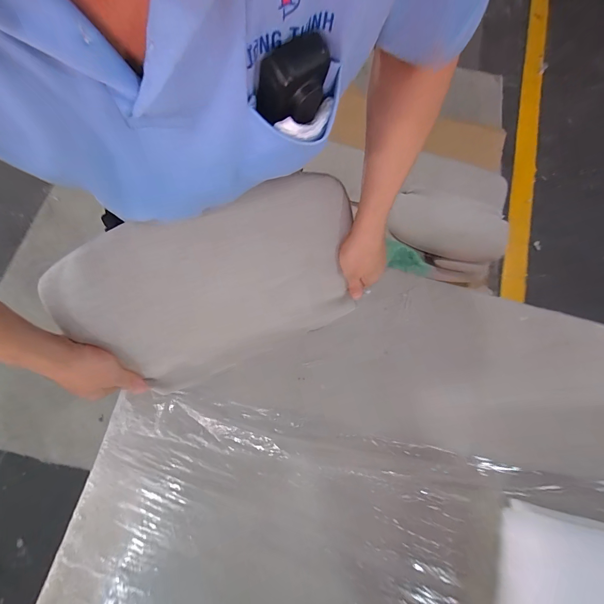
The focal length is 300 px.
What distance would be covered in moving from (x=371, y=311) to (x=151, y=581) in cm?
51.5

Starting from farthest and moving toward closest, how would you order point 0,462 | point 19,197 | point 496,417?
point 19,197 → point 0,462 → point 496,417

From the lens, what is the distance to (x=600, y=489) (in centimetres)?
48.0

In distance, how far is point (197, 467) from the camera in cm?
45.9

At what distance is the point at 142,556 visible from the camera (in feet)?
1.408

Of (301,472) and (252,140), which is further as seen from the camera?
(301,472)

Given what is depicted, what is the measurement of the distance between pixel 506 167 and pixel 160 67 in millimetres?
2014

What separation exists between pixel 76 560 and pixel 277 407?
34.6 centimetres

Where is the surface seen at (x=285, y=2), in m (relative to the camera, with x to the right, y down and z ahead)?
(-0.009, -0.175, 0.176)

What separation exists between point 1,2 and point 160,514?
0.545m

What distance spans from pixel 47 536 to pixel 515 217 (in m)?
2.360

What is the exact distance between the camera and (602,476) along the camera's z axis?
0.483 meters

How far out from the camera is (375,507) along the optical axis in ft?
1.485

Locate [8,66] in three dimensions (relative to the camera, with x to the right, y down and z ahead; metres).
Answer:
(-0.149, -0.119, 0.153)

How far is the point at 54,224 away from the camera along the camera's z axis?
1.386 meters

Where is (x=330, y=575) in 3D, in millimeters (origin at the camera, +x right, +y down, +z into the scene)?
(40, 386, 428)

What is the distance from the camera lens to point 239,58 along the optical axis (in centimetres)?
18.1

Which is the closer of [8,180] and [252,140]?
[252,140]

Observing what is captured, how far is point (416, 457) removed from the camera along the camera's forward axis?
47.1cm

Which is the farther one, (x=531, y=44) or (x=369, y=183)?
(x=531, y=44)

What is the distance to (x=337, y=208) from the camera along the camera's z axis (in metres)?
0.458

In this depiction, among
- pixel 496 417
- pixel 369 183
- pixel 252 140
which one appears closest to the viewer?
pixel 252 140

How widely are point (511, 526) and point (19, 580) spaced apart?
1.481 meters
